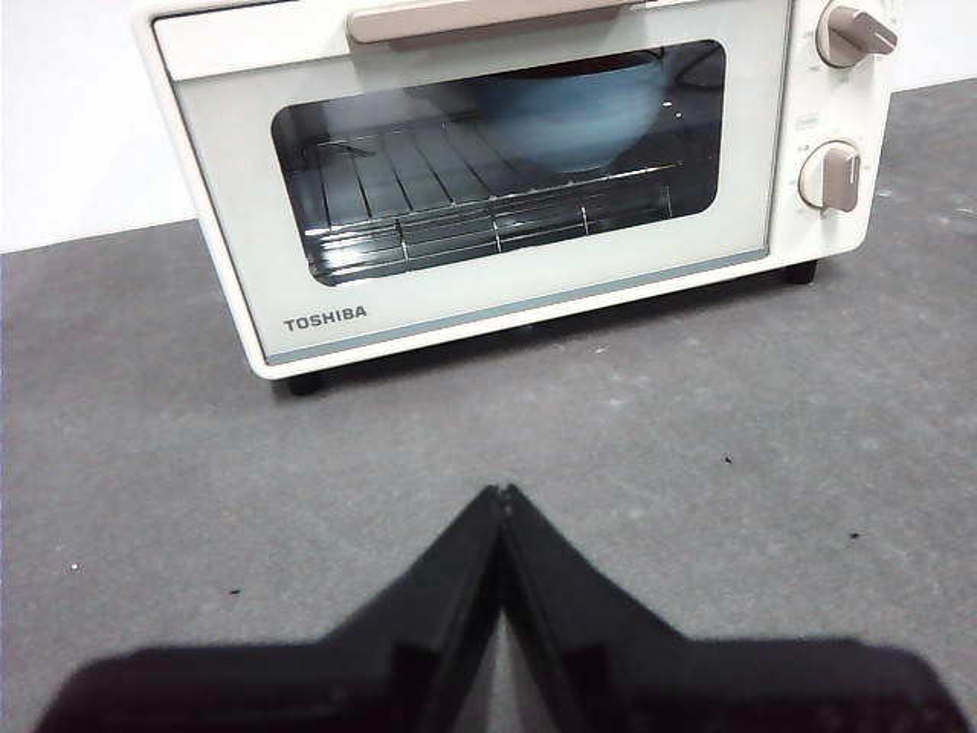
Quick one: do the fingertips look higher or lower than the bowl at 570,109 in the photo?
In the photo, the fingertips appear lower than the bowl at 570,109.
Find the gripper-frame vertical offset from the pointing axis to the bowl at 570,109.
It's 0.070m up.
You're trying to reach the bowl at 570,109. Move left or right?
Should be right.
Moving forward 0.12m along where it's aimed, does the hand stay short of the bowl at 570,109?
Yes
